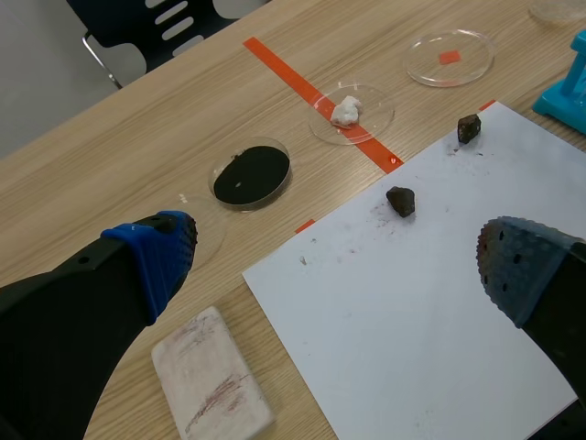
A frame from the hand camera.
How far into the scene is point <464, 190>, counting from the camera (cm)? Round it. Estimated at 31 centimeters.
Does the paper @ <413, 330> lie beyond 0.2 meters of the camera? yes
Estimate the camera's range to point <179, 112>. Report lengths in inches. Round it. Somewhere near 18 inches.
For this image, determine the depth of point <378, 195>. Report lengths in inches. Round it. About 13 inches from the camera.
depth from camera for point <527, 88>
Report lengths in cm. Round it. Looks like 35 centimeters.
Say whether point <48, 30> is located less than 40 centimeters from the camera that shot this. no
